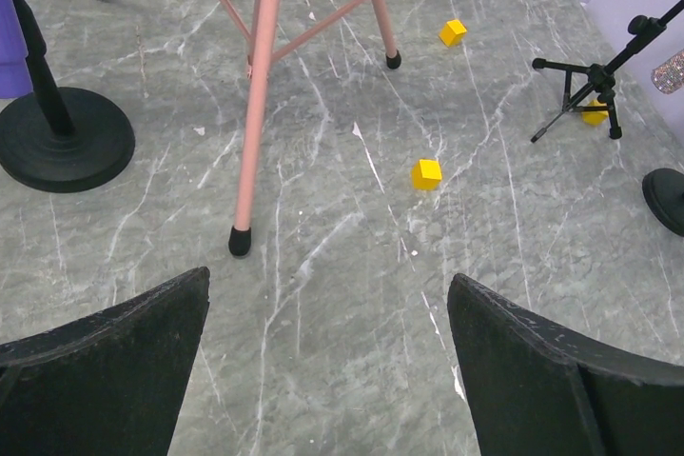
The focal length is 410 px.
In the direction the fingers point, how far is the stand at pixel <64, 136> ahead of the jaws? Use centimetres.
The stand at pixel <64, 136>: 20.9 centimetres.
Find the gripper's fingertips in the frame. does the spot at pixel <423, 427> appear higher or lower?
In the frame, the spot at pixel <423, 427> appears lower than the gripper's fingertips.
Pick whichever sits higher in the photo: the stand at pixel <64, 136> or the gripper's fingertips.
The stand at pixel <64, 136> is higher in the photo.
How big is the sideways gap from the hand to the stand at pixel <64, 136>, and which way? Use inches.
From here, 9.6 inches left.
